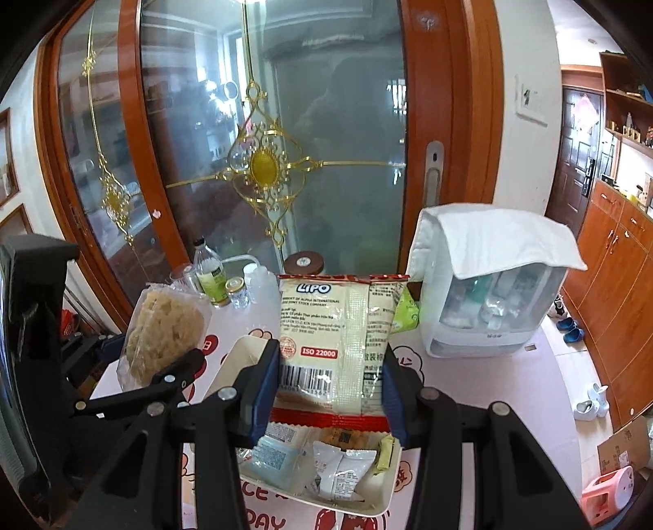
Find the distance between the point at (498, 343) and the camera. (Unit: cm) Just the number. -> 38.5
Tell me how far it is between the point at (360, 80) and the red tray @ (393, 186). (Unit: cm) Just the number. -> not in frame
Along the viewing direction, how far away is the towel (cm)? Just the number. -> 29.5
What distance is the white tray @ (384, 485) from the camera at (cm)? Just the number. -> 26.6
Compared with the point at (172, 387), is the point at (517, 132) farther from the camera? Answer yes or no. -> yes
